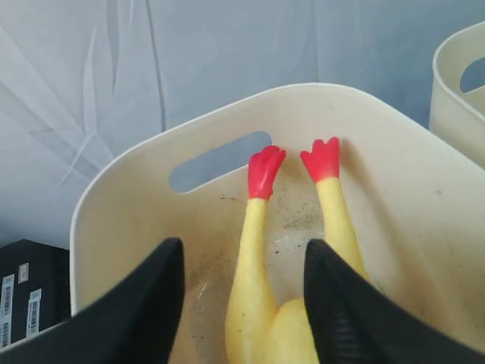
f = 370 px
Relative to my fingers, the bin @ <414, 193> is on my right.
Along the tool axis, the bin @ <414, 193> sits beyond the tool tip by 9cm.
